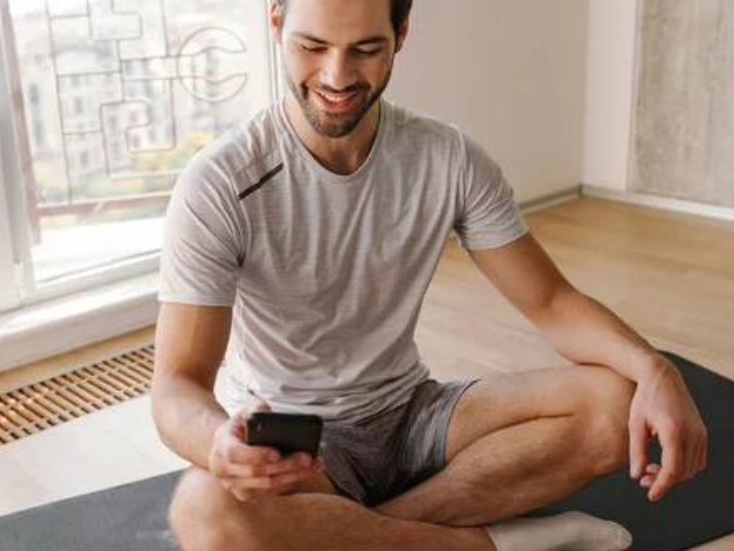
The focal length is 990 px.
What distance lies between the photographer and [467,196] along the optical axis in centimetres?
160

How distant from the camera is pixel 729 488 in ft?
6.13

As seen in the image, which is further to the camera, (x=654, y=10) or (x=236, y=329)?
(x=654, y=10)

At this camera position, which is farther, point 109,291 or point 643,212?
point 643,212

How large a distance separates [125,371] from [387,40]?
138 cm

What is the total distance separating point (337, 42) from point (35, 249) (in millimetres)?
1642

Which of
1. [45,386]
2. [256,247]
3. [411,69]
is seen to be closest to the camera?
[256,247]

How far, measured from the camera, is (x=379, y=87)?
1.47 meters

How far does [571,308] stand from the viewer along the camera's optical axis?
1594 millimetres

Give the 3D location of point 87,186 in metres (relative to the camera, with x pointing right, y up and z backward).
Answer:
(-0.81, 0.26, -2.83)

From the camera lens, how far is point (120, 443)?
214 centimetres

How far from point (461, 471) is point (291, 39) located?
71cm

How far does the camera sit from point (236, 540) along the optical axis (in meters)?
1.33

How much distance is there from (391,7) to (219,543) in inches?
31.4

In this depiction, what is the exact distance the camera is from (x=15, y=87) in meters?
2.58

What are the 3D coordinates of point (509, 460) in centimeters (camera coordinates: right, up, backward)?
(22, -28, -153)

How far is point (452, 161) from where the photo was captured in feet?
5.21

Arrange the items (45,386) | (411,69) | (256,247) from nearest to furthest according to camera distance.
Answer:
1. (256,247)
2. (45,386)
3. (411,69)

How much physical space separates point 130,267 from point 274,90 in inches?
27.9

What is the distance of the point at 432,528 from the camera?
5.00 ft

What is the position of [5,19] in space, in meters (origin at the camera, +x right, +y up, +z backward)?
(-0.92, 0.65, -2.50)

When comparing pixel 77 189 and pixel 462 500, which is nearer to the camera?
pixel 462 500

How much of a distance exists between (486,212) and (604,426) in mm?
386
